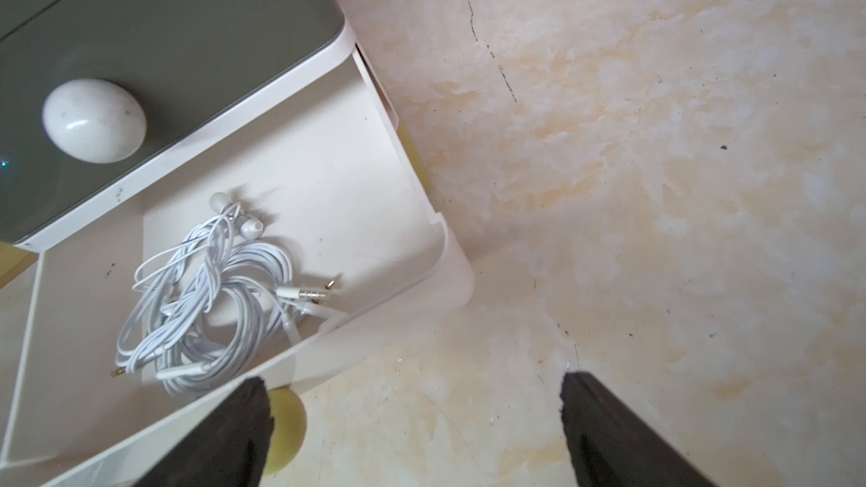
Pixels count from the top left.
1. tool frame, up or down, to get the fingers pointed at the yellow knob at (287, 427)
Down
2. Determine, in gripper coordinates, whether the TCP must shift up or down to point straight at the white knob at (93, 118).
Up
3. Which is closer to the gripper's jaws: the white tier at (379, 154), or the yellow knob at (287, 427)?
The yellow knob
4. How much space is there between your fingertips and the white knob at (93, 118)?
About 143 millimetres
